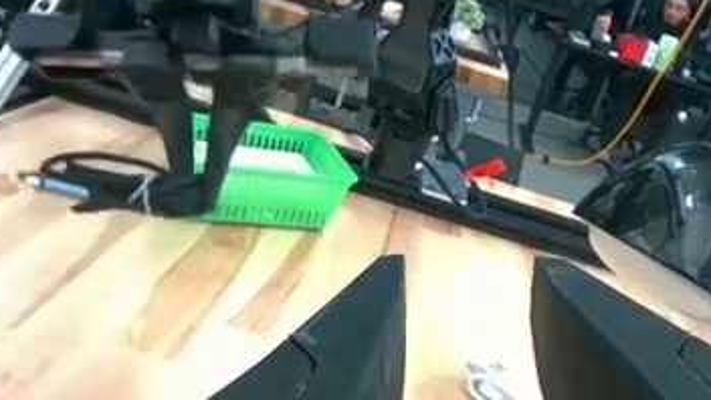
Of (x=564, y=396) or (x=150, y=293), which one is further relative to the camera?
(x=150, y=293)

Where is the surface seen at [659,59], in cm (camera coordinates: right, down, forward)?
(192.5, -88.8, 396.4)

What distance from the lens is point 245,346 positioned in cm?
42.1

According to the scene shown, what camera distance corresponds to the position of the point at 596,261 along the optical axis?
2.206ft

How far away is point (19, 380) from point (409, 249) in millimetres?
340

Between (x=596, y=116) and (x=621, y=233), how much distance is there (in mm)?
4207

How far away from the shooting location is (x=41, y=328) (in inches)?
15.30

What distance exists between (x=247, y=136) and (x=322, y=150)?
71 millimetres

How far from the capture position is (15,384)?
348 mm

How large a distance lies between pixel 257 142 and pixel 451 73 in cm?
20.3

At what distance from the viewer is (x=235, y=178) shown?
0.532 meters

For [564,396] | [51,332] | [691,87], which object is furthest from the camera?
[691,87]

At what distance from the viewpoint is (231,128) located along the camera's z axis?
35.3cm

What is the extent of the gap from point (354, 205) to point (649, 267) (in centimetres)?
36.0

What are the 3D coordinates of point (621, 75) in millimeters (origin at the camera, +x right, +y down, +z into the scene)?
(1736, -812, 4123)

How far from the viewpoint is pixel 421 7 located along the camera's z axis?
0.605m

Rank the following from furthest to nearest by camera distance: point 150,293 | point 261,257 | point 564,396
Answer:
point 261,257 > point 150,293 > point 564,396

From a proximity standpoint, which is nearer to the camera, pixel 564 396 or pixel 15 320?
pixel 564 396

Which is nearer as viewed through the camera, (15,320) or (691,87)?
(15,320)

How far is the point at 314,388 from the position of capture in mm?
66

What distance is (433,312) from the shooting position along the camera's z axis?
20.30 inches

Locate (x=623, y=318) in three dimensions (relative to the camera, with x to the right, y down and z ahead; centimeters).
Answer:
(3.2, 1.4, 7.7)

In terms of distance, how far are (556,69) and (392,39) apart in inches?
154.83
